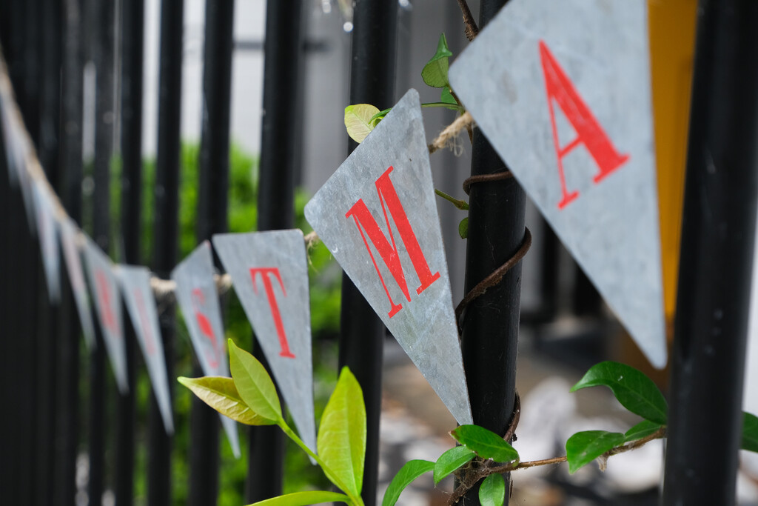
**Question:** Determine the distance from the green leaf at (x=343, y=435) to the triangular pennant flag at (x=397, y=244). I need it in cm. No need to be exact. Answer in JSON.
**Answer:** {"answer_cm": 9}

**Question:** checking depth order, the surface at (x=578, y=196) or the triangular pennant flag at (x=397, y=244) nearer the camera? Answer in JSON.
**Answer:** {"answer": "surface at (x=578, y=196)"}

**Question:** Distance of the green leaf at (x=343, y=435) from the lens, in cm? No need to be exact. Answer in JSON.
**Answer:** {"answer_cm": 43}

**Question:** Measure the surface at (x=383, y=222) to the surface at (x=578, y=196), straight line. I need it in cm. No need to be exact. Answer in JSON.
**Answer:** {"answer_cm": 11}

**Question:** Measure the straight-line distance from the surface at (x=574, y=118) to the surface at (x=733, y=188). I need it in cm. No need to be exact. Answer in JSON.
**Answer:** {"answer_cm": 6}

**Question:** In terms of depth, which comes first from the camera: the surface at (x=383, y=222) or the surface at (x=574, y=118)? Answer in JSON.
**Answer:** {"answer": "surface at (x=574, y=118)"}

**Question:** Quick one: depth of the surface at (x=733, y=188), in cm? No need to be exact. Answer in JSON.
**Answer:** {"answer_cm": 34}

